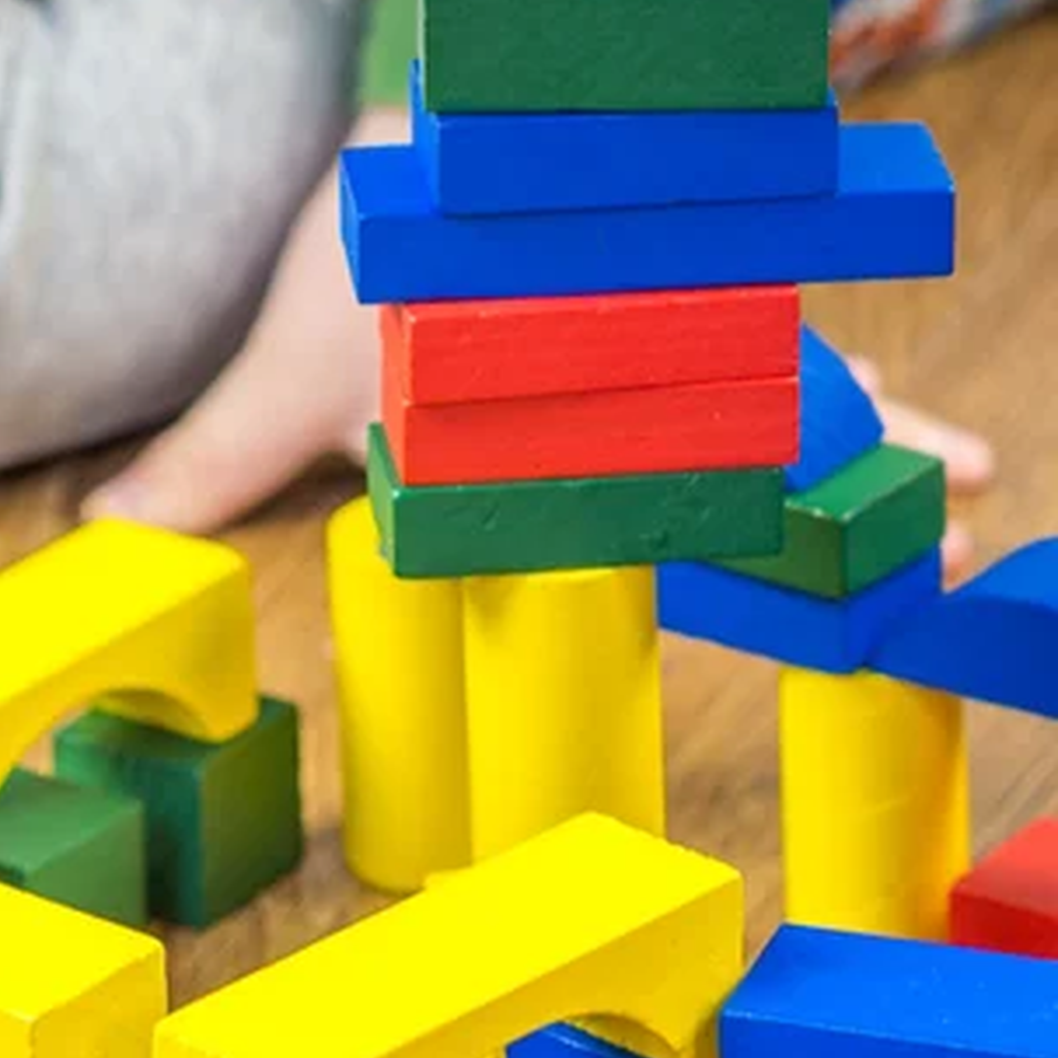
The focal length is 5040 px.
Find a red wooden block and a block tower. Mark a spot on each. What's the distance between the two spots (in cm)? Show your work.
Red wooden block: at (588, 343), depth: about 68.4 cm
Block tower: at (605, 305), depth: about 68.3 cm
Gap in the image plane: about 0.6 cm
Depth gap = 68.4 - 68.3 = 0.1 cm
Distance = sqrt(gap in the image plane^2 + depth gap^2) = sqrt(0.6^2 + 0.1^2) = 0.6 cm
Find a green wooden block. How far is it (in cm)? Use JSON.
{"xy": [570, 522], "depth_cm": 69.5}
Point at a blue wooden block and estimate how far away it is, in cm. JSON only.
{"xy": [651, 239], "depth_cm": 68.0}
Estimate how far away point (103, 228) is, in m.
0.99
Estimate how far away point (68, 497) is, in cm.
97.0
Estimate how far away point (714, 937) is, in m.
0.67
